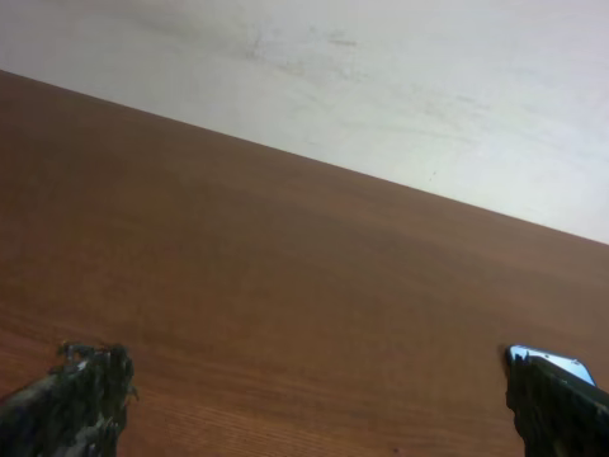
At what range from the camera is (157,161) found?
503mm

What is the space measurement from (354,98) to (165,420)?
45.7cm

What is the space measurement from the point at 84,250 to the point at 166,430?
18.0cm

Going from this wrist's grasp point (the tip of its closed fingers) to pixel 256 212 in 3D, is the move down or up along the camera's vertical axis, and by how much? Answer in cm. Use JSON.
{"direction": "up", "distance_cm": 5.1}

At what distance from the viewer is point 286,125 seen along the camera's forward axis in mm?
598

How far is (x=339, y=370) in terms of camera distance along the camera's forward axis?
1.010ft

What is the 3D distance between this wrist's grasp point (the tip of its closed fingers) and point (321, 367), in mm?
222

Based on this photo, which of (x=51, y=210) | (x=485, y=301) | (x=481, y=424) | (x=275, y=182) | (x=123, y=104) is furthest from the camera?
(x=123, y=104)

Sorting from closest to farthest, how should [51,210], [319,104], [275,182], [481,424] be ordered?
[481,424], [51,210], [275,182], [319,104]

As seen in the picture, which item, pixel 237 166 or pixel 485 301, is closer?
pixel 485 301

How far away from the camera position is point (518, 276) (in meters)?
0.48

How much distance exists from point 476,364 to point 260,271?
0.21 metres

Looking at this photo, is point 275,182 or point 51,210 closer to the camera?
point 51,210

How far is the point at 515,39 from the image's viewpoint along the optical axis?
0.50 metres

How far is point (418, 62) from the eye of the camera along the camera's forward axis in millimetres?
528

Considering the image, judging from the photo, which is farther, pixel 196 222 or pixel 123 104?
pixel 123 104

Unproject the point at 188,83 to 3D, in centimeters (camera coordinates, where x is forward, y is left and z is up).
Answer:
(58.8, 16.2, 20.4)

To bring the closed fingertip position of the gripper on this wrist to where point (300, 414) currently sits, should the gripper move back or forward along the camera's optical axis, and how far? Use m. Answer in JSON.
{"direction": "forward", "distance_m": 0.175}

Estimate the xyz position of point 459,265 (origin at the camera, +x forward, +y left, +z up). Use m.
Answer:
(0.467, -0.180, -0.043)

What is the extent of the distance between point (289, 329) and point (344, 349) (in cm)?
4.6

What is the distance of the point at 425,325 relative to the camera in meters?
0.37

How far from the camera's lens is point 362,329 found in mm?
347

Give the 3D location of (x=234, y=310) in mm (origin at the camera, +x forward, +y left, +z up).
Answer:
(334, 56, -66)

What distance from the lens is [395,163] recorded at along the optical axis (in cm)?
60.3

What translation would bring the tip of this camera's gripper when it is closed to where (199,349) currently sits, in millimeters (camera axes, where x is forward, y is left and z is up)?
(200, 78, -52)

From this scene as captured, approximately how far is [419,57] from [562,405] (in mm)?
524

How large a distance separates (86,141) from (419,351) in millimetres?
442
